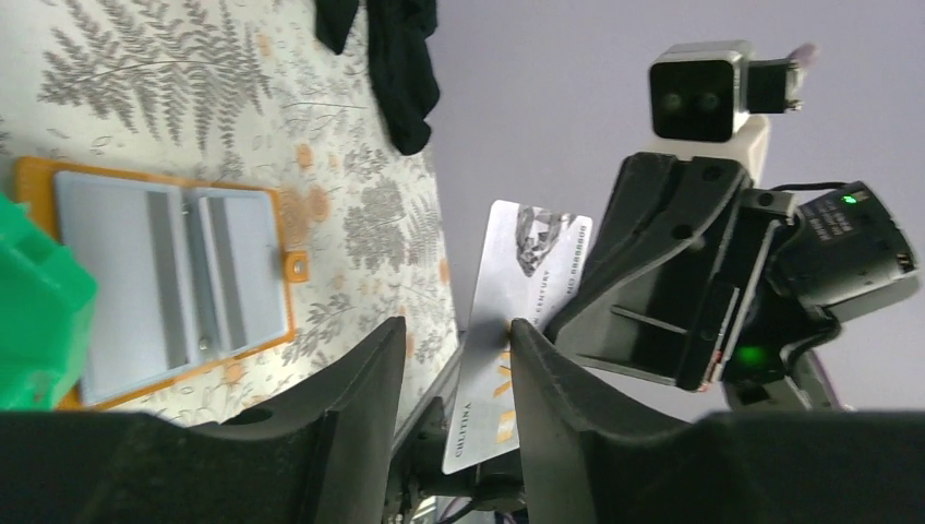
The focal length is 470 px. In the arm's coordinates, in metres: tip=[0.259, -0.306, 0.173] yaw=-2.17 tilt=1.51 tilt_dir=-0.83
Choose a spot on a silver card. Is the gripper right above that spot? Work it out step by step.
Silver card: pixel (526, 268)
Going straight down, the gripper lands at: (88, 357)
Gap right in the picture ≈ -0.005 m (measured in the arm's xy plane; from this camera angle, the point appears right of the landing spot)
Gap up in the picture ≈ 0.015 m
Picture right, in the arm's axes = (cos(yaw), sin(yaw)) = (cos(-2.17), sin(-2.17)) = (-0.564, -0.826)
Picture up, in the arm's axes = (-sin(yaw), cos(yaw)) = (0.826, -0.564)
Move = gap right * picture right + gap up * picture up = -0.005 * (-0.564, -0.826) + 0.015 * (0.826, -0.564) = (0.015, -0.004) m
New position = tip + move = (0.259, -0.306) + (0.015, -0.004) = (0.274, -0.310) m
Length of the move = sqrt(0.015^2 + (-0.004)^2) = 0.016 m
Lined up (within 0.02 m)? 0.016 < 0.02, so yes
